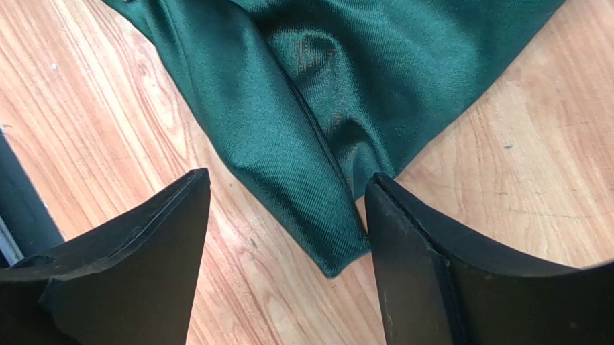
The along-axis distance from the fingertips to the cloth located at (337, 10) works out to 6.7 centimetres.
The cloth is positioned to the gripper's right.
